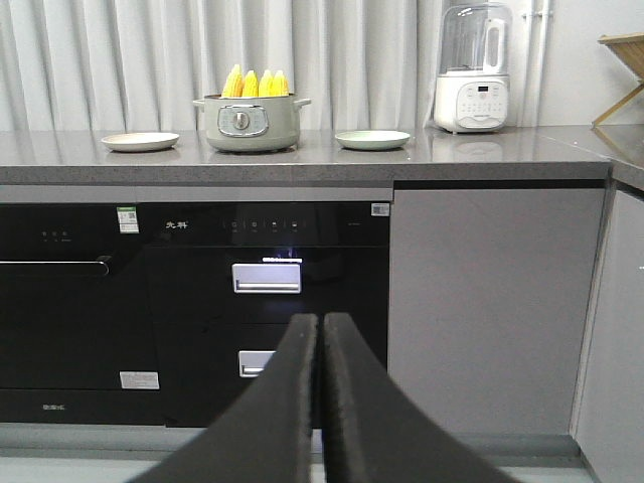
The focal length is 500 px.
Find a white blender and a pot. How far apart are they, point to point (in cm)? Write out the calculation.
White blender: pixel (473, 83), depth ≈ 143.8 cm
Pot: pixel (239, 123), depth ≈ 117.5 cm
Difference across the image ≈ 64.7 cm
Depth difference = 143.8 - 117.5 = 26.3 cm
Straight-line distance = √(difference across the image² + depth difference²) = √(64.7² + 26.3²) = 69.8 cm
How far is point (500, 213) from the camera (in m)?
1.124
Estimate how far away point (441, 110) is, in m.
1.541
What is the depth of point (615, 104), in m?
1.645
